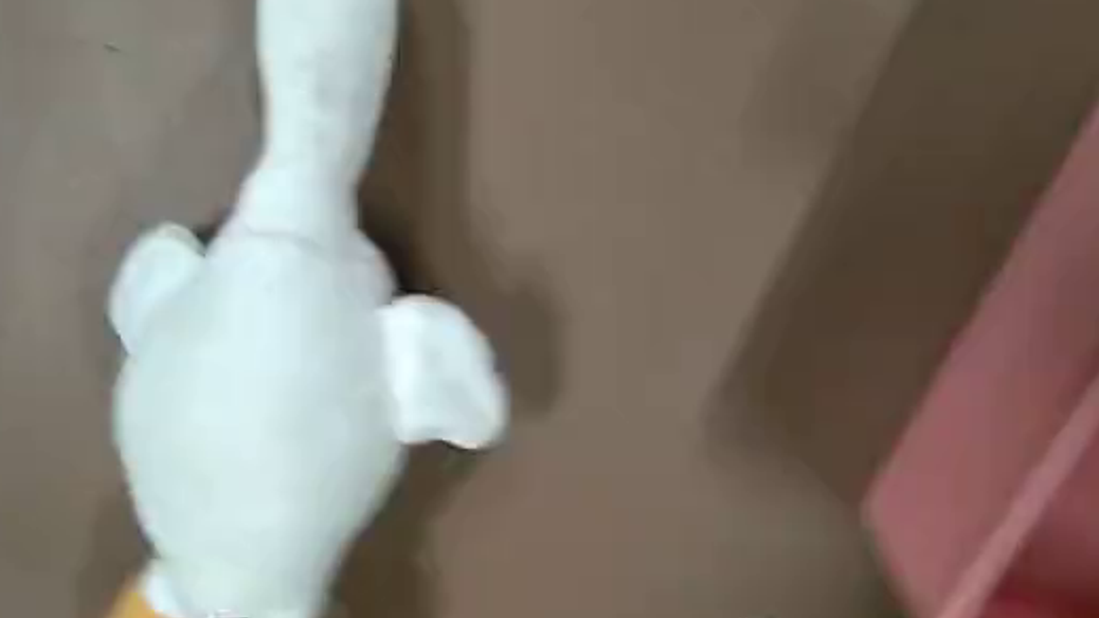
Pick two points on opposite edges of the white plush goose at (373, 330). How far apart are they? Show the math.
True size ≈ 14.9 cm
Endpoints: (140, 237), (502, 382)
Size in the image = sqrt((502 - 140)^2 + (382 - 237)^2) = 390 px
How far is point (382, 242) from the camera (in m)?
0.340
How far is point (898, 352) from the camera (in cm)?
34.4
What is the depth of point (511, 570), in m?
0.375
